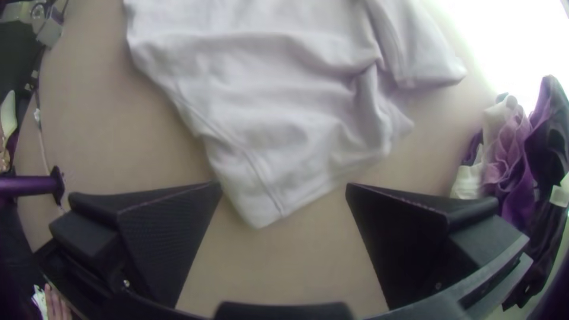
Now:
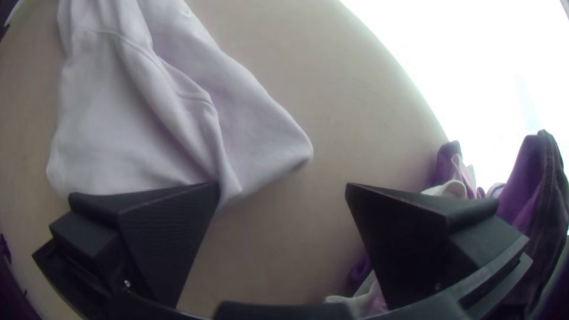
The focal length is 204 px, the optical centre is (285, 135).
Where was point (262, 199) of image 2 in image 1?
[423, 94]
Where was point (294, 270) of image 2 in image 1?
[439, 149]
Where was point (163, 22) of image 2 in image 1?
out of view
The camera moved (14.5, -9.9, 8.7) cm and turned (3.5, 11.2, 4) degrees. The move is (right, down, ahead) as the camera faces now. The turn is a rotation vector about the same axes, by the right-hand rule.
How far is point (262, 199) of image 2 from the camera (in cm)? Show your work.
Same point in image 1: (423, 94)
Lens distortion: too large to triangulate
Estimated depth: about 15.6 cm
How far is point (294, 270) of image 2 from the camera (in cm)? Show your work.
Same point in image 1: (439, 149)
Lens distortion: too large to triangulate
Estimated depth: about 15.0 cm
